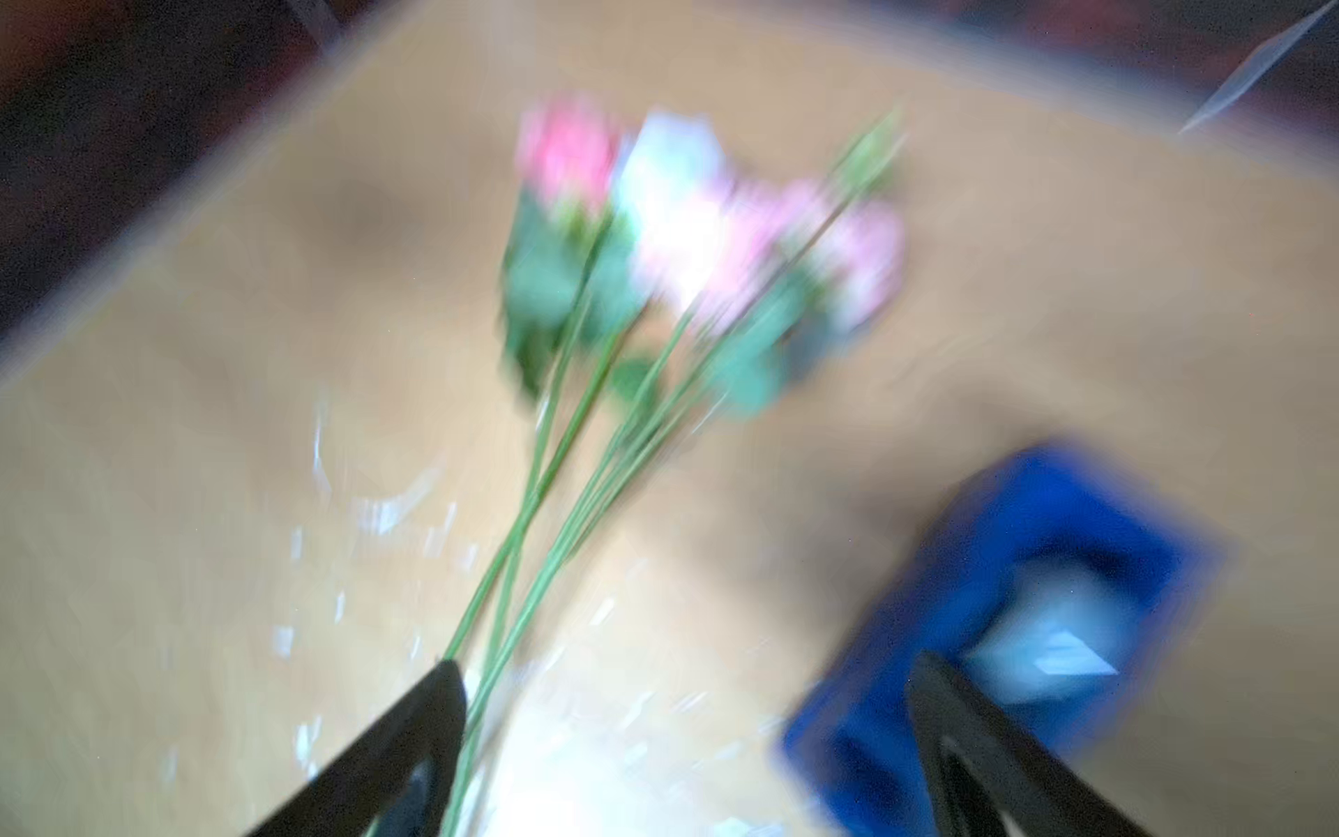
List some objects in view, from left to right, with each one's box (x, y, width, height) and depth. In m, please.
pink flower: [517, 99, 104, 118], 0.284 m
pink flower: [634, 181, 150, 149], 0.227 m
pink flower: [782, 181, 122, 151], 0.224 m
clear plastic object: [962, 556, 177, 149], 0.145 m

